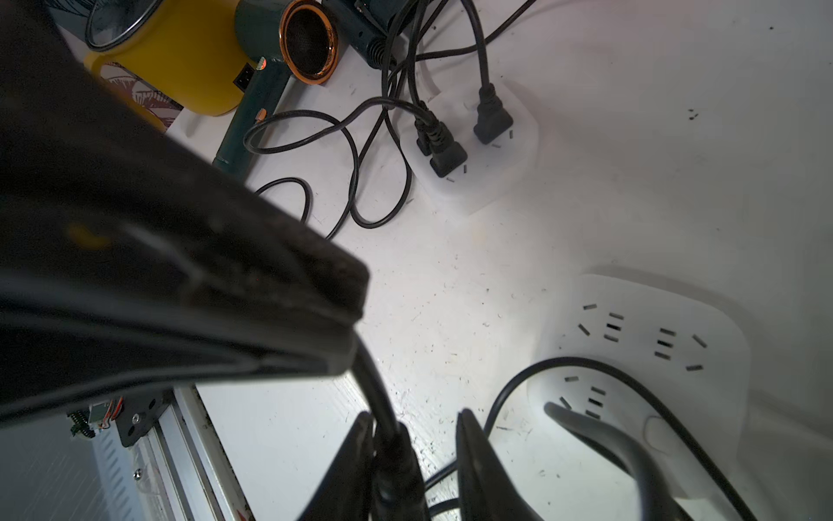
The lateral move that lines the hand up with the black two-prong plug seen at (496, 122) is 5.8 cm right.
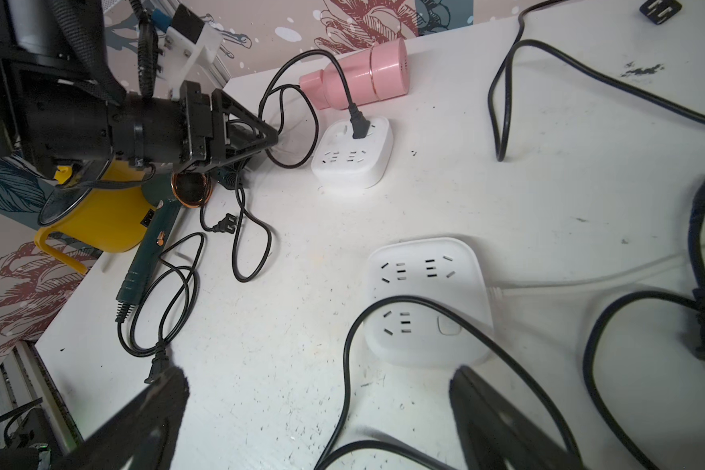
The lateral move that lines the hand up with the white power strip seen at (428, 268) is 9.3 cm right.
